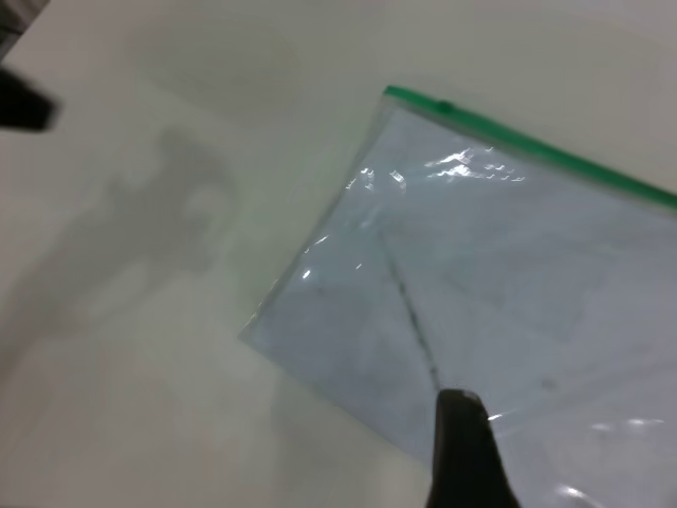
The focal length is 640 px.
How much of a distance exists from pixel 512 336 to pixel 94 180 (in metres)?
0.330

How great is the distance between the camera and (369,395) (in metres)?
0.381

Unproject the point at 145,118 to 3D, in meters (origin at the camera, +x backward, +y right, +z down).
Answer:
(-0.497, -0.144, -0.109)

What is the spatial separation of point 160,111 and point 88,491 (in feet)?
0.902

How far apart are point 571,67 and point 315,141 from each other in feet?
0.558

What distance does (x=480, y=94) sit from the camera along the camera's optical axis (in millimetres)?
417

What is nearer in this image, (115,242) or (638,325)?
(638,325)

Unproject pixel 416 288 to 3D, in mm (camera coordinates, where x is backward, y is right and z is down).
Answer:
(-392, 51, 18)

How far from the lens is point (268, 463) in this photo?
0.389 meters

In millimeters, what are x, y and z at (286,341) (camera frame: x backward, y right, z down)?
(-410, -30, 52)

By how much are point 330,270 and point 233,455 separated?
0.425ft

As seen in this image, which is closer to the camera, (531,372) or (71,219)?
(531,372)

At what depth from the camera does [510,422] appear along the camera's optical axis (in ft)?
1.145

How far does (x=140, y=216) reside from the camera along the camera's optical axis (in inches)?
18.69

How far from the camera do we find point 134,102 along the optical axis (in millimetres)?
505

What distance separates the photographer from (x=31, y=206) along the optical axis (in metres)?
0.508

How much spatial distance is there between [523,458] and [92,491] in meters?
0.271

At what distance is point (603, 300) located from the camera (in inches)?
13.96

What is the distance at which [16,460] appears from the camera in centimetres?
44.4

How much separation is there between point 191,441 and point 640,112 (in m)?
0.337
